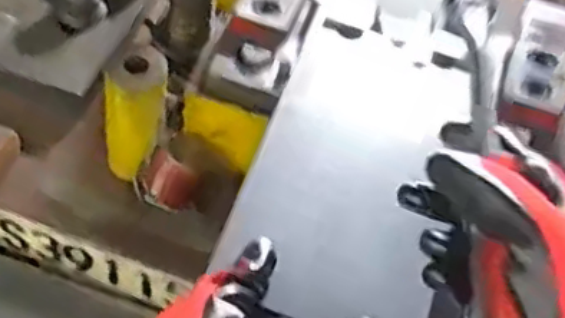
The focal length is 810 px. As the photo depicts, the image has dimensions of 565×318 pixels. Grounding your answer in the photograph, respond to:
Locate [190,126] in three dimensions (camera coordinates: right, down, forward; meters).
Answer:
(-0.066, -0.023, 0.563)

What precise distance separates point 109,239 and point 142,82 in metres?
0.132

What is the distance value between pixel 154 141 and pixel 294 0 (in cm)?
13.9

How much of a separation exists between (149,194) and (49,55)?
0.511 feet

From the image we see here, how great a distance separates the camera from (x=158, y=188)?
1.786ft

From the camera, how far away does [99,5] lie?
630mm

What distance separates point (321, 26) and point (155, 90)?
0.127 meters

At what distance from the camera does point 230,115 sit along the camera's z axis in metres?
0.555

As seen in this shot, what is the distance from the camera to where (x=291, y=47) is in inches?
21.64

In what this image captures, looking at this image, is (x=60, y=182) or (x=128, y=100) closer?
(x=128, y=100)

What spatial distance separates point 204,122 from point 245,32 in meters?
0.071

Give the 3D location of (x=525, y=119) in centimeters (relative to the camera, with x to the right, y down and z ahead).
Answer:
(15.7, -2.5, 55.4)

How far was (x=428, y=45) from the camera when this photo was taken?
1.904 ft

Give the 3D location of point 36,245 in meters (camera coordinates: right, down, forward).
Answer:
(-0.176, 0.062, 0.556)

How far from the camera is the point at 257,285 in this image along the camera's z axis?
0.434 m

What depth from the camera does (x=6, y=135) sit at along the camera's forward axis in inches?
20.99

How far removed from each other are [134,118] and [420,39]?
0.687 feet

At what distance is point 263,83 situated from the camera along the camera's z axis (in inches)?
21.28

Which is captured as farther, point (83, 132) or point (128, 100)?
point (83, 132)

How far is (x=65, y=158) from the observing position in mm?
569
